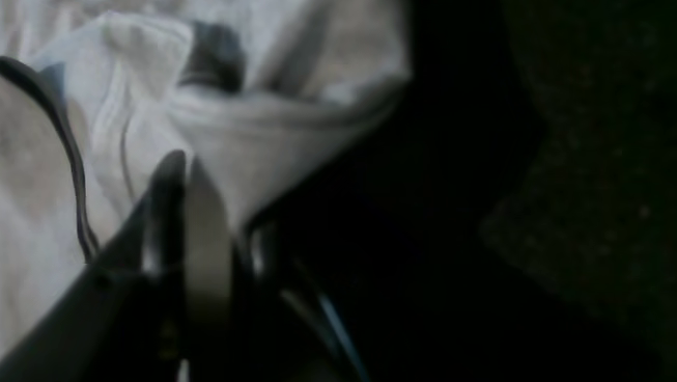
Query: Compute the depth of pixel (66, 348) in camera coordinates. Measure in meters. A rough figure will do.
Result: ~0.06 meters
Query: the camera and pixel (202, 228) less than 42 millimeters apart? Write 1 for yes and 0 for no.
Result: 0
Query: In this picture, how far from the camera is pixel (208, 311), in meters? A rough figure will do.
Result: ~0.09 meters
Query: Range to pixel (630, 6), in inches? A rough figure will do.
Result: ~3 inches
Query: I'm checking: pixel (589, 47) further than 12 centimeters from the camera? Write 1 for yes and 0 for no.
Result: 0
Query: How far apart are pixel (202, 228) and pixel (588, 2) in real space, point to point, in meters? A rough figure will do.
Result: ~0.06 meters
